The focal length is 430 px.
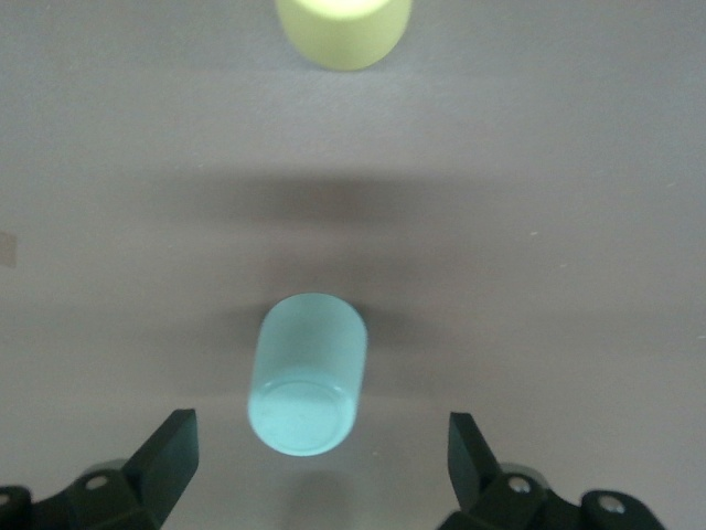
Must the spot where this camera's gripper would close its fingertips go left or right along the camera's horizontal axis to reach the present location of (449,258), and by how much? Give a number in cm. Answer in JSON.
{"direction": "right", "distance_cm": 7.3}

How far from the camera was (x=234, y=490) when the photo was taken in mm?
339

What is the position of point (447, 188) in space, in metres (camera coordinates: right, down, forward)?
(0.057, -0.049, 0.268)

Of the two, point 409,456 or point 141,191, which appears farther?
point 409,456

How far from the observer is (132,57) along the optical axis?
0.241 meters

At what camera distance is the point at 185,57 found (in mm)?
242

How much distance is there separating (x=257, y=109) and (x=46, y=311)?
0.654 ft

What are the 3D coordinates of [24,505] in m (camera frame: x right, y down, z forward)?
(-0.079, 0.057, 0.101)

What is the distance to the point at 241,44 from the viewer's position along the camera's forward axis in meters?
0.241

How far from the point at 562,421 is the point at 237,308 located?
0.257m

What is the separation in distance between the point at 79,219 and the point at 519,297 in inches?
11.52

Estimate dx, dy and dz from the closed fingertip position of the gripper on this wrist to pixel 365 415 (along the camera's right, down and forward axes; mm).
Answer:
(18, 52, 155)

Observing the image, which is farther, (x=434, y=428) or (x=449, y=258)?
(x=434, y=428)

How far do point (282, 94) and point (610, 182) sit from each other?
0.211 meters

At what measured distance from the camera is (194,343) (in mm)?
298

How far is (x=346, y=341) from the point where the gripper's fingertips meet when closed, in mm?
91

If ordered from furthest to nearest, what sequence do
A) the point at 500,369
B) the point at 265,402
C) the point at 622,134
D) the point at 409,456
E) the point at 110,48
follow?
the point at 409,456 → the point at 500,369 → the point at 622,134 → the point at 110,48 → the point at 265,402

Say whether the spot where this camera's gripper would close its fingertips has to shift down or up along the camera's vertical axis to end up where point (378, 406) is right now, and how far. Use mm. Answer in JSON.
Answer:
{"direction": "down", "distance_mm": 44}

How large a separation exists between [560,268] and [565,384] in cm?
9.2

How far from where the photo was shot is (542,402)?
0.319 meters

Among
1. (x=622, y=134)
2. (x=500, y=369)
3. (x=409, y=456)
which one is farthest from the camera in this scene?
(x=409, y=456)

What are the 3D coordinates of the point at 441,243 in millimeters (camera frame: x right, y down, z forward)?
(56, -15, 279)

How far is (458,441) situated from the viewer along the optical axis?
0.132 m

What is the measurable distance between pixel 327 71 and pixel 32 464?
361mm

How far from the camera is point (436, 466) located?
335 millimetres

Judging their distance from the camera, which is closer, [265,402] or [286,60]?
[265,402]

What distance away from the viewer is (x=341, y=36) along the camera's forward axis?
0.191 m
